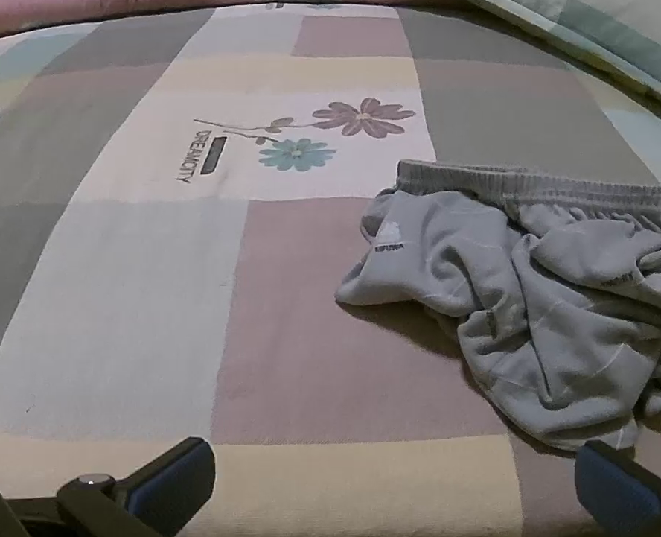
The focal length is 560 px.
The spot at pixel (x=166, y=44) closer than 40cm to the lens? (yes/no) No.
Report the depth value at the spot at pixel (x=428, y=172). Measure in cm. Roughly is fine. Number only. 41
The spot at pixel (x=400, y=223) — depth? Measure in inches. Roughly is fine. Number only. 14
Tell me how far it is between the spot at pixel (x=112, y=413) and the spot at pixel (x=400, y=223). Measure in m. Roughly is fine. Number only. 0.22
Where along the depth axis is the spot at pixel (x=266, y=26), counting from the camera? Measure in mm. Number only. 867
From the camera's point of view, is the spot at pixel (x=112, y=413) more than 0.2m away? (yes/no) Yes.
